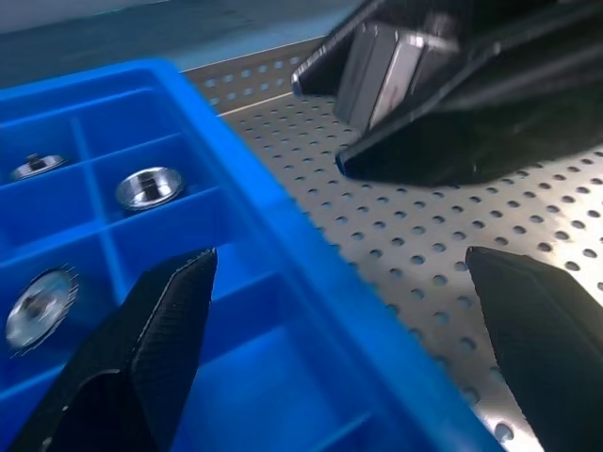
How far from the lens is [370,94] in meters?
0.087

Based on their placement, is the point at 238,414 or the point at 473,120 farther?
the point at 238,414

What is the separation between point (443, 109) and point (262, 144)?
0.750ft

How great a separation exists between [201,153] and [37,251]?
0.080 m

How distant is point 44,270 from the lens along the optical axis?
0.142 metres

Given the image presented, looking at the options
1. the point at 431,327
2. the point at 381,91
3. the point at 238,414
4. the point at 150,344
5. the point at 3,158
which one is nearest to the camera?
the point at 150,344

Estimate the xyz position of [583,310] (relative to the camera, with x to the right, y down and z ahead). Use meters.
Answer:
(0.050, 0.015, 0.065)

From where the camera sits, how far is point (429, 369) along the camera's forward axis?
9.3cm

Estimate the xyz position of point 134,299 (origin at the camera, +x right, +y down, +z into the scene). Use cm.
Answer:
(-3.1, 1.3, 6.9)

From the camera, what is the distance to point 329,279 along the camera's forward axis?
0.370 ft

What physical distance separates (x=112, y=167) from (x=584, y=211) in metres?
0.266

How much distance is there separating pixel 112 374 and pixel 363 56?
8.5 cm

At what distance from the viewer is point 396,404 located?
88mm

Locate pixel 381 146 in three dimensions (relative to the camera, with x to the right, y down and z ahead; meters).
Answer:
(0.016, -0.017, 0.076)

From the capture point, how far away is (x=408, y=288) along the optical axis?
183 mm

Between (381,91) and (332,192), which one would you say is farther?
(332,192)

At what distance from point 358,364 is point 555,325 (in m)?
0.048

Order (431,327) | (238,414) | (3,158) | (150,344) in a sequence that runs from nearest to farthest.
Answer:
(150,344), (238,414), (431,327), (3,158)

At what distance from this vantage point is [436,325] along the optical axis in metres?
0.167

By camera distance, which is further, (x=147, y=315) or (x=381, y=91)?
(x=381, y=91)

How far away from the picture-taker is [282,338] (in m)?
0.152

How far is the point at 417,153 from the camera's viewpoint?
0.240 feet

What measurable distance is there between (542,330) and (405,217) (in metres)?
0.152
